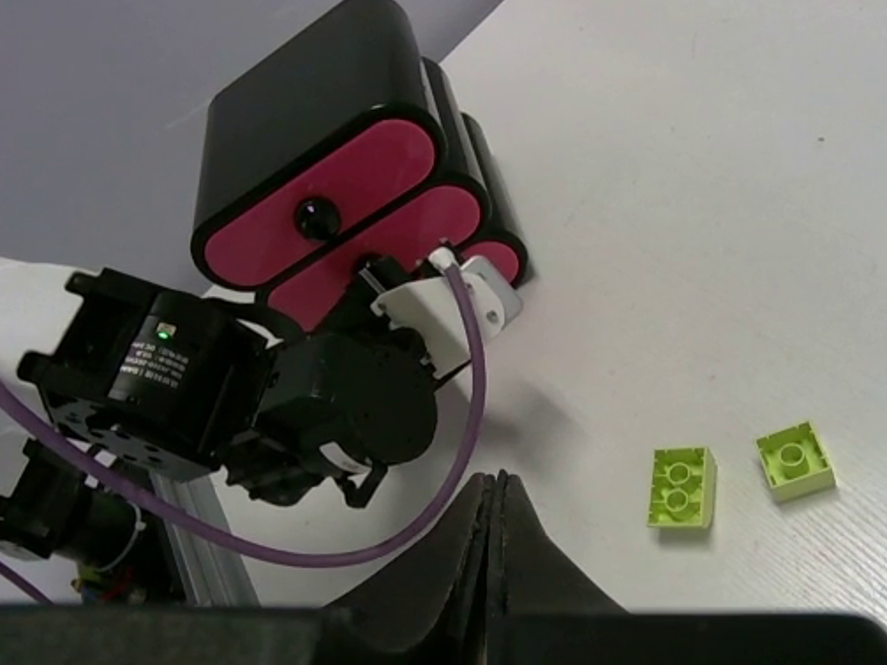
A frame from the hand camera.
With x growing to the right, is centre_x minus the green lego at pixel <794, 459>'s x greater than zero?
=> no
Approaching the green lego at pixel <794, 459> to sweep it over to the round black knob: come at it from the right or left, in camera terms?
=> right
